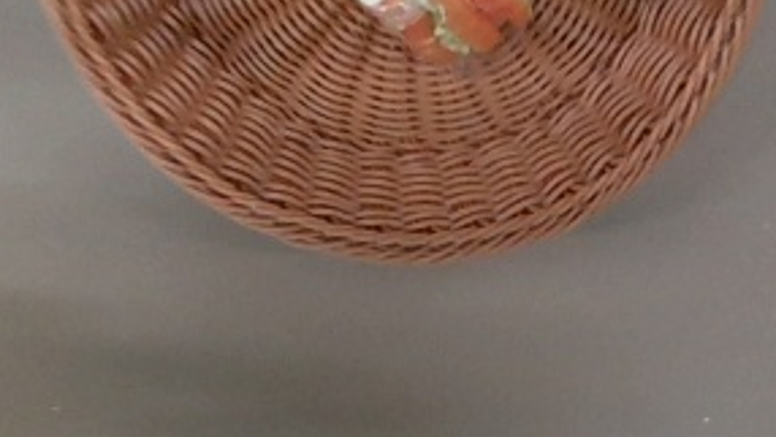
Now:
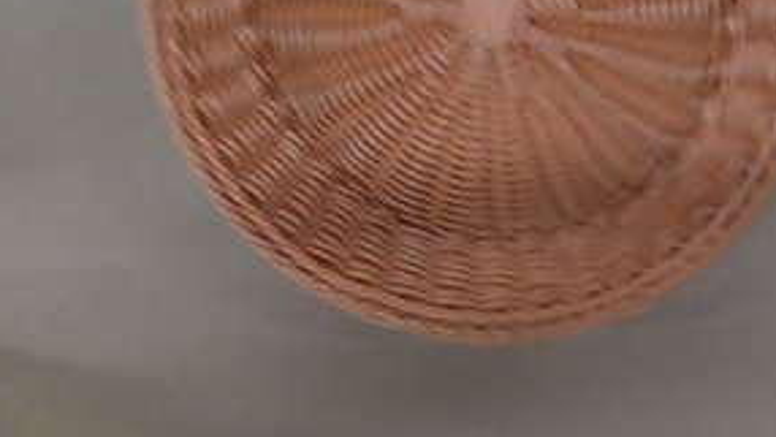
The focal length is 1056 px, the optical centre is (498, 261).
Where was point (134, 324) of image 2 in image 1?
[40, 244]
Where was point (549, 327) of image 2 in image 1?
[479, 246]
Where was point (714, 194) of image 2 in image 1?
[650, 106]
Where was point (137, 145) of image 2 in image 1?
[27, 54]
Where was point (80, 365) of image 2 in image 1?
out of view
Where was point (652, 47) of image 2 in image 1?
out of view
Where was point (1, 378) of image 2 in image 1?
out of view
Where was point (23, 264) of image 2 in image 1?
out of view
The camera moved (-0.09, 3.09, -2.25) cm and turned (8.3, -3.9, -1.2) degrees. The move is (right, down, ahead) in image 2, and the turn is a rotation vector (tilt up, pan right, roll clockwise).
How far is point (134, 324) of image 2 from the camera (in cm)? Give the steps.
Match in image 1: (40, 244)
Lens distortion: small
With the camera's turn undone = (40, 244) rotated by (-8.3, 3.9, 1.2) degrees = (119, 387)
Disparity in y = 387 - 324 = 63 px
Pixels from centre = 387 - 261 = 126 px
Depth = (focal length · move down - pixels from centre · move ahead) / disparity = (1056 · 3.09 - 126 · (-2.25)) / 63 = (3263.04 - (-283.5)) / 63 = 3546.54 / 63 = 56.3 cm
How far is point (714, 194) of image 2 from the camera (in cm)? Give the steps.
Match in image 1: (650, 106)
Lens distortion: small
With the camera's turn undone = (650, 106) rotated by (-8.3, 3.9, 1.2) degrees = (724, 263)
Disparity in y = 263 - 194 = 69 px
Pixels from centre = 263 - 261 = 2 px
Depth = (focal length · move down - pixels from centre · move ahead) / disparity = (1056 · 3.09 - 2 · (-2.25)) / 69 = (3263.04 - (-4.5)) / 69 = 3267.54 / 69 = 47.4 cm
